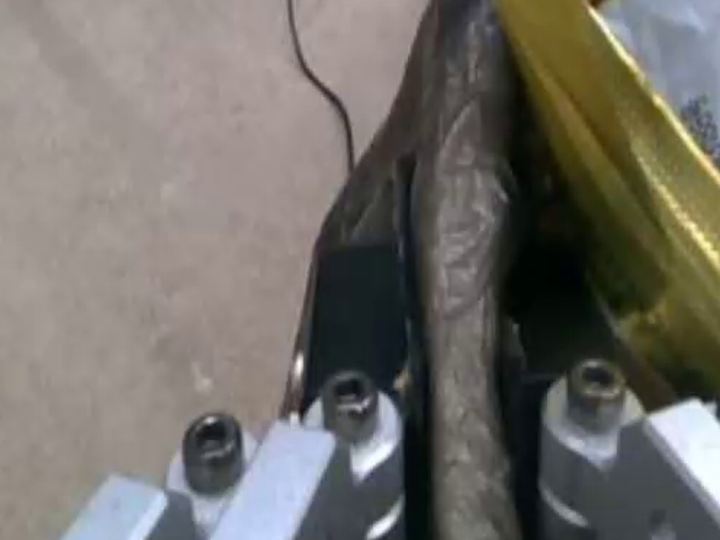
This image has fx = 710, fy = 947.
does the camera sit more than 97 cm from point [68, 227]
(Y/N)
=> N
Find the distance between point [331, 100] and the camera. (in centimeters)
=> It's about 87.6 cm away.
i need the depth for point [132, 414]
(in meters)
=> Close to 0.637 m.
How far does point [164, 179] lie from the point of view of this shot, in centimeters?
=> Somewhere near 80.7 cm.
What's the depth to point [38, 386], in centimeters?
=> Close to 65.7 cm.
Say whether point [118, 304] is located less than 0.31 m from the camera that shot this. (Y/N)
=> N
